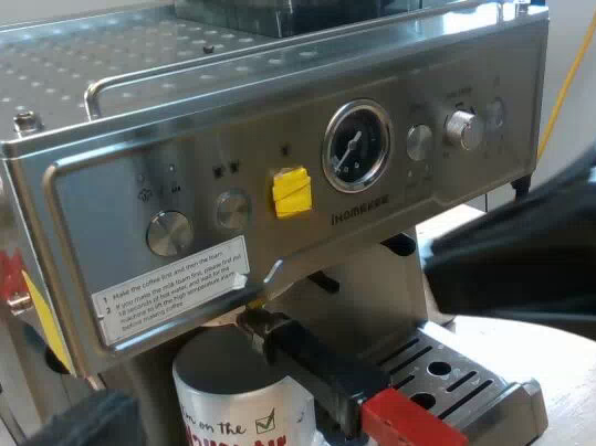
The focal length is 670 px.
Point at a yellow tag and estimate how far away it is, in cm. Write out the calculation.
Position in the image: (291, 191)
Edges: (289, 169), (295, 215)
Span in pixels = √((295 - 289)² + (215 - 169)²) = 46 px
Physical span ≈ 2.2 cm
Distance from the camera = focal length · physical span / span in pixels = 670 · 2.2 / 46 = 32.0 cm
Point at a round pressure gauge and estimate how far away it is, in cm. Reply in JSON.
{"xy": [356, 145], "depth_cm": 32.9}
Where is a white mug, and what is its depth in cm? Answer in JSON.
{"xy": [232, 442], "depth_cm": 39.3}
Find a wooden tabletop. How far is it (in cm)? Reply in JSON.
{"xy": [575, 386], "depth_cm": 59.6}
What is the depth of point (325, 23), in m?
0.357
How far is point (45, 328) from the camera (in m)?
0.280
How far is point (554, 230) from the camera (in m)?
0.210
